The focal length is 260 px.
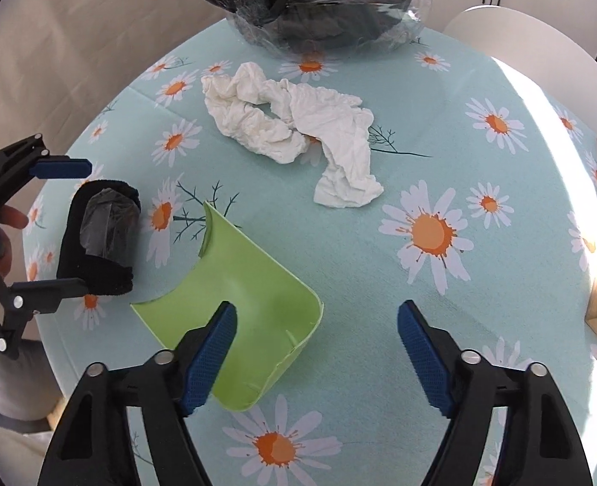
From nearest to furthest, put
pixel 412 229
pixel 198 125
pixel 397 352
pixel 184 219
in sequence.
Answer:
pixel 397 352 → pixel 412 229 → pixel 184 219 → pixel 198 125

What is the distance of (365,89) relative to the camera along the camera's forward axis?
0.629 feet

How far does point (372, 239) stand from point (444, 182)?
6.6 centimetres

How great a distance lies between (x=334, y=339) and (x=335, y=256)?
0.150ft

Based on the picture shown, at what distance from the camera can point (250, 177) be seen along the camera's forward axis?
0.576ft

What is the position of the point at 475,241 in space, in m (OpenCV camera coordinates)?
(0.108, -0.001, 0.134)

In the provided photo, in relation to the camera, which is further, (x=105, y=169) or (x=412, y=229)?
(x=105, y=169)

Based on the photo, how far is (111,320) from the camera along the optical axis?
157 millimetres

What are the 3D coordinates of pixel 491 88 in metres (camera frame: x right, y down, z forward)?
(0.194, -0.157, 0.177)

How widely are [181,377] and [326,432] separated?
0.091 m

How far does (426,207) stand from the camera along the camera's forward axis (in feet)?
0.484

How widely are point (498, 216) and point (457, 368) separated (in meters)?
0.123

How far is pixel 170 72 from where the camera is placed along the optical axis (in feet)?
0.873

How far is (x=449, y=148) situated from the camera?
0.523 ft

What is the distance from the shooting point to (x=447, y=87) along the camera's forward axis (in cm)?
18.3

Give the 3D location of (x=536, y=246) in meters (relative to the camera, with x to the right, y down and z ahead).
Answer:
(0.161, 0.003, 0.124)

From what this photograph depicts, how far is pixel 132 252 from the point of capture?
0.566ft

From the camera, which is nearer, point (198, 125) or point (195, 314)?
point (195, 314)

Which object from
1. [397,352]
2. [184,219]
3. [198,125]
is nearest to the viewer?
[397,352]

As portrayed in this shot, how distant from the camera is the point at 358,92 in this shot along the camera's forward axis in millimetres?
192

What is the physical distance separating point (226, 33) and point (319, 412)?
0.452 metres

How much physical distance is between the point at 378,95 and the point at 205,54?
0.242 metres
